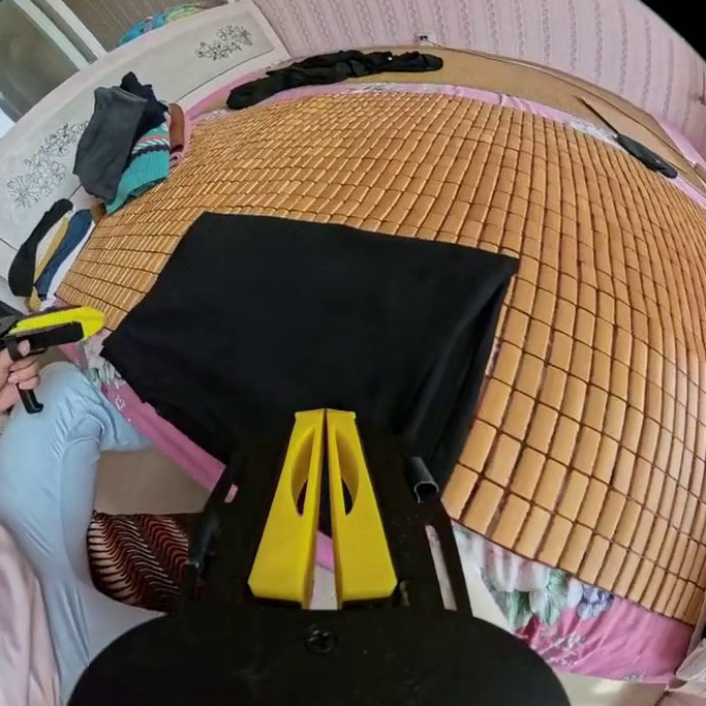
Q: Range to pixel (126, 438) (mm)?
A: ~470 mm.
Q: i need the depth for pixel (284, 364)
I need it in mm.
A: ~276 mm.
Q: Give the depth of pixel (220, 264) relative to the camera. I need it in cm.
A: ~36.3 cm.
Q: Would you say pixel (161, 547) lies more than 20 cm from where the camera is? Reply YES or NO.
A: YES.
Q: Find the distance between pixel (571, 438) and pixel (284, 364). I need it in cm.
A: ~27.1 cm.
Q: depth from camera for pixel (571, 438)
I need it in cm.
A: ~20.4 cm.
